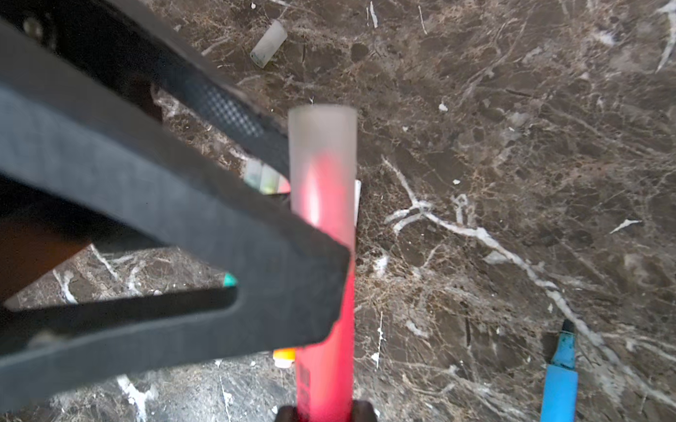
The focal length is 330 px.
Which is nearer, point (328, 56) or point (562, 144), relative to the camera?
point (562, 144)

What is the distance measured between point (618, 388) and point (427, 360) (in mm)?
105

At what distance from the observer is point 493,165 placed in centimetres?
23.9

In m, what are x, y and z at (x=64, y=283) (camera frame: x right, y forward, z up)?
(-0.246, 0.282, -0.062)

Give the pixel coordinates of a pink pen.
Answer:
[322,349]

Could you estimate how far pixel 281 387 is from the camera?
223 mm

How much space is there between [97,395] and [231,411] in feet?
0.394

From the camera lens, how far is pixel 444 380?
0.672ft

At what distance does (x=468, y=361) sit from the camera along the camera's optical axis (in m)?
0.206

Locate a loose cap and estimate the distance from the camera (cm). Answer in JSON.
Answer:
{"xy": [269, 43], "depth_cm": 29.7}

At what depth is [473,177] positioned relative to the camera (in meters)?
0.239

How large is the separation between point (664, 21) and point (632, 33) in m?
0.021

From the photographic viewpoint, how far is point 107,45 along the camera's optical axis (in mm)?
88

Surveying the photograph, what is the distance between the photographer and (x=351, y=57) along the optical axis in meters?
0.288

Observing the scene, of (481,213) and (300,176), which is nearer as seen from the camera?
(300,176)

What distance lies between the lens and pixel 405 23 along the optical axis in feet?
0.941

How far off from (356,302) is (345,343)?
155mm

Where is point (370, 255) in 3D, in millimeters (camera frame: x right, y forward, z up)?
(23, 237, -30)
